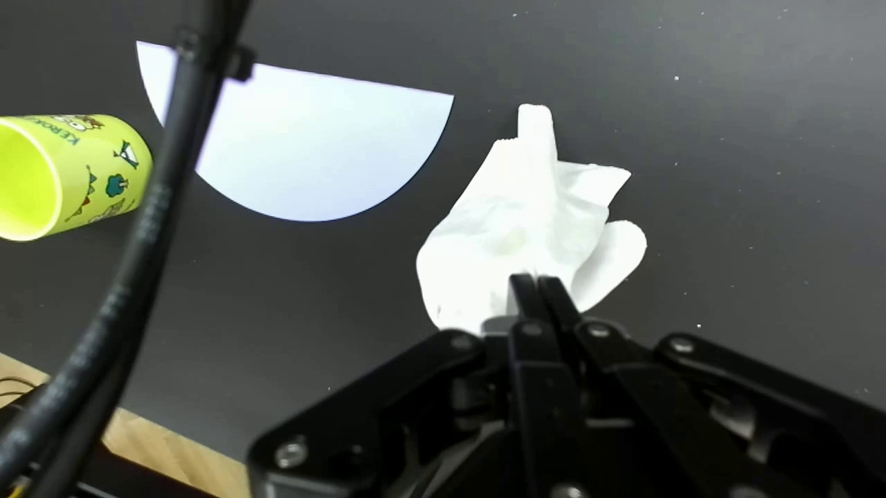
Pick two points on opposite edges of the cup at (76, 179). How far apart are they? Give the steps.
Actual span ≈ 8.7 cm
Endpoints: (76, 115), (76, 227)
Span in the image = 227 - 115 = 112 px
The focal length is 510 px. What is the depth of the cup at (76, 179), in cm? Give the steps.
Depth = focal length × actual span / span in the image = 510 × 8.7 / 112 = 39.6 cm
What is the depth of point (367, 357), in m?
0.47
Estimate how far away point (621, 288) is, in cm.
40.8
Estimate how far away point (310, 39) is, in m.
0.39
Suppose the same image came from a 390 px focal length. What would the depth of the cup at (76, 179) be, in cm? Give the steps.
Depth = focal length × actual span / span in the image = 390 × 8.7 / 112 = 30.3 cm
